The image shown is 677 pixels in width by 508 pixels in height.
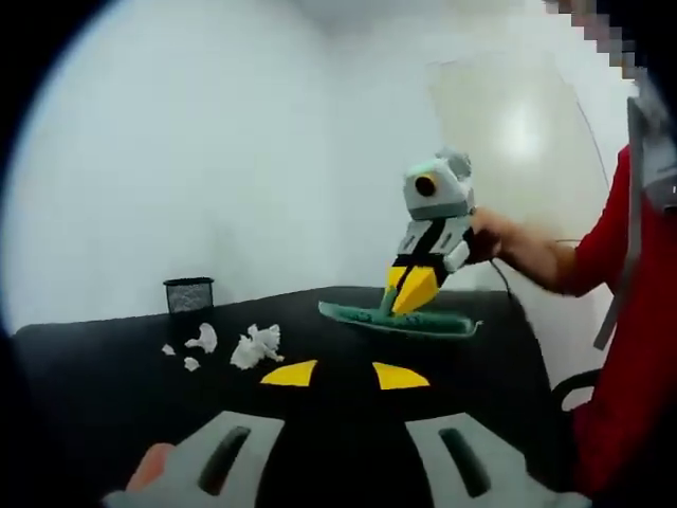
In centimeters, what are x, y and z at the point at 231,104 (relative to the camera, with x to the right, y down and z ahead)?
(-38.2, -52.5, 54.0)

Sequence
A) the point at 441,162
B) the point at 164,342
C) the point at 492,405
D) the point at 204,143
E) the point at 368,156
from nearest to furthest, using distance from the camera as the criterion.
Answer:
the point at 492,405 → the point at 441,162 → the point at 164,342 → the point at 204,143 → the point at 368,156

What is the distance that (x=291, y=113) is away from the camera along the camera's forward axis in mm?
743

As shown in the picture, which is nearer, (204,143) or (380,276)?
(204,143)

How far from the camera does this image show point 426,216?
0.813 feet

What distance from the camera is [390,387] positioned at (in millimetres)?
81

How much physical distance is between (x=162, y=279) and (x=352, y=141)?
2.879 feet

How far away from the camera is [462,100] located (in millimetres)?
569

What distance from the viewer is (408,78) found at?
68.0 centimetres

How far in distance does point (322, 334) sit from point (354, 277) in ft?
1.884

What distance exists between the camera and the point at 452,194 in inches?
8.23

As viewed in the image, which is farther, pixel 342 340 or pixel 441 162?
pixel 342 340

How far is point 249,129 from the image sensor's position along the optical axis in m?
0.611

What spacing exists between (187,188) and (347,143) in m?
0.684

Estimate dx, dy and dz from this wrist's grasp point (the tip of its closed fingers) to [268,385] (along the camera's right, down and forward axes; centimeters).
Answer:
(-3.0, 0.2, -4.5)

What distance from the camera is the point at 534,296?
499 millimetres

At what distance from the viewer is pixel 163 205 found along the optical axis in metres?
0.426

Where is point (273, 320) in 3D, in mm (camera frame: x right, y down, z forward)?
(-143, 118, 420)

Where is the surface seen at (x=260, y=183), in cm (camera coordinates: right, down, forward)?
(-27.8, -25.5, 67.1)

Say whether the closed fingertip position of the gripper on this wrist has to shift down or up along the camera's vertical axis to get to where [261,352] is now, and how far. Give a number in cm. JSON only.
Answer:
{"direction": "down", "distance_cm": 5.6}

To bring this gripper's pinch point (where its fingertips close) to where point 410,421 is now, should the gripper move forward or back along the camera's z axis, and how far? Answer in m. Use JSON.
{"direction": "back", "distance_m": 0.068}

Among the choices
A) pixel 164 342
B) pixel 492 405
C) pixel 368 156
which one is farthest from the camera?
pixel 368 156

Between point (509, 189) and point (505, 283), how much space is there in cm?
28.9

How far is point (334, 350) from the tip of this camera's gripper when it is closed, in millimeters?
166

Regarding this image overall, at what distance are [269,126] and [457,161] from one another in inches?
28.31

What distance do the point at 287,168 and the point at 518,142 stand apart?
0.820 m
